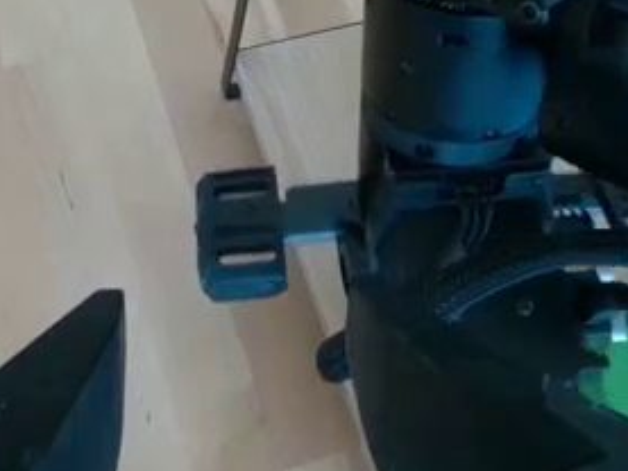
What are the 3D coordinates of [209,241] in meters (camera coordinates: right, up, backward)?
(-0.040, -0.002, -0.276)

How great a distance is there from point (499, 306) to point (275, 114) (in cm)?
22.9

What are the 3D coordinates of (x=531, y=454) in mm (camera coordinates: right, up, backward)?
(18, -19, -68)

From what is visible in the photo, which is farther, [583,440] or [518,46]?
[518,46]

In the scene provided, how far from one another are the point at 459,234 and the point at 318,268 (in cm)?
17.4

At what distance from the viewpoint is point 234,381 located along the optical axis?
415 millimetres

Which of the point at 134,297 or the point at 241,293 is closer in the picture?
the point at 241,293

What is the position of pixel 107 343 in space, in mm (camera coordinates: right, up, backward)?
(-24, -12, -82)

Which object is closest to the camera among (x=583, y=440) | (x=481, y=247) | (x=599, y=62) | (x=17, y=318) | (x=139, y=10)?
(x=583, y=440)

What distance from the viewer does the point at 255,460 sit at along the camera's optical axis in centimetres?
40.5

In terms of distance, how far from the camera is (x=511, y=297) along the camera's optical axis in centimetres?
22.7

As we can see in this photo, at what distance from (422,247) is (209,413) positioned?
0.21m

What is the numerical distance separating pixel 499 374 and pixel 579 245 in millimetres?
133

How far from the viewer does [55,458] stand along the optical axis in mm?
61

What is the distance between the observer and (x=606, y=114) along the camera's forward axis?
0.17m

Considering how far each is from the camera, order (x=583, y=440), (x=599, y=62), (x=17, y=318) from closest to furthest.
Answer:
(x=583, y=440) < (x=599, y=62) < (x=17, y=318)

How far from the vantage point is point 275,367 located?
42.3 cm

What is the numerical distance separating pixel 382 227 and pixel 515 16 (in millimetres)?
100

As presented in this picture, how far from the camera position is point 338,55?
44.4 cm

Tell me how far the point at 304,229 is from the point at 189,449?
0.584 ft

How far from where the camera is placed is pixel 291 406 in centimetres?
41.8

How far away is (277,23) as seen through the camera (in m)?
0.49

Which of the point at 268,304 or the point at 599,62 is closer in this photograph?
the point at 599,62
